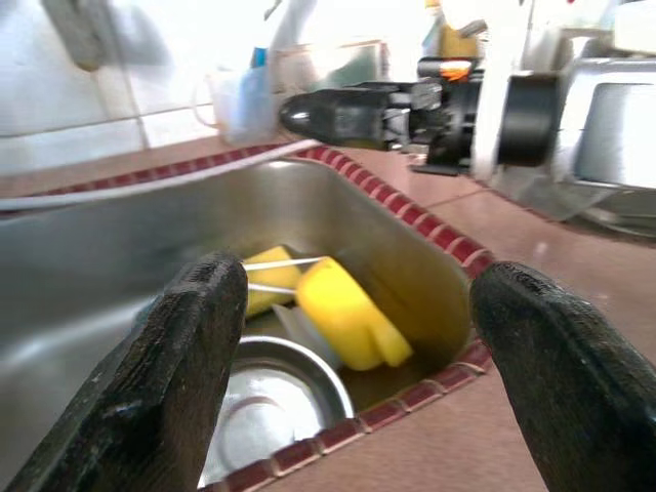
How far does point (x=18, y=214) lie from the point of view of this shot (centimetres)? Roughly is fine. 37 centimetres
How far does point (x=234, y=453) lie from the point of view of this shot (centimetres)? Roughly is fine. 32 centimetres
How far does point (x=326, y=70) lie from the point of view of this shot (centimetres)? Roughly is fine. 41 centimetres
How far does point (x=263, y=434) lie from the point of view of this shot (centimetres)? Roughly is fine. 32 centimetres
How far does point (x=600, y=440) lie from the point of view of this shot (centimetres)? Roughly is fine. 6 centimetres
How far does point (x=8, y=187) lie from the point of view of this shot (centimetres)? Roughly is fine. 40 centimetres
